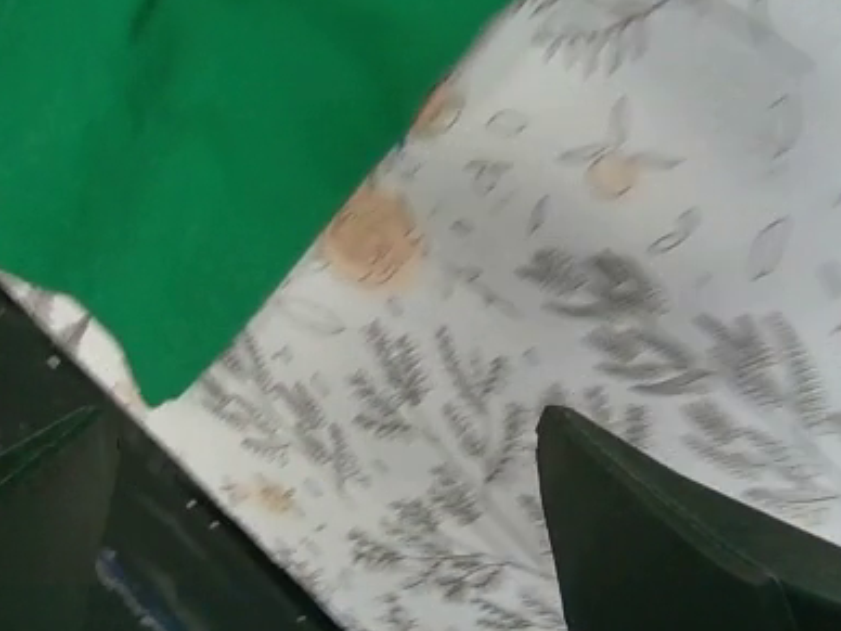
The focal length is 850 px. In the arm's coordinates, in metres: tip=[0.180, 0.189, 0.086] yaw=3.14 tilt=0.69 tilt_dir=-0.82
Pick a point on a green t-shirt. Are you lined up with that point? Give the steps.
Green t-shirt: at (165, 14)
Spot straight below the gripper: (478, 295)
Gap right in the picture ≈ -0.081 m
Gap up in the picture ≈ 0.064 m
Picture right, in the arm's axes = (cos(yaw), sin(yaw)) = (cos(3.14), sin(3.14)) = (-1.000, 0.002)
Picture up, in the arm's axes = (-sin(yaw), cos(yaw)) = (-0.002, -1.000)
Move = gap right × picture right + gap up × picture up = -0.081 × (-1.000, 0.002) + 0.064 × (-0.002, -1.000) = (0.081, -0.064) m
New position = tip + move = (0.180, 0.189) + (0.081, -0.064) = (0.261, 0.125) m
Distance to move = √(0.081² + (-0.064)²) = 0.103 m
Lined up (within 0.02 m)? 0.103 ≥ 0.02, so no
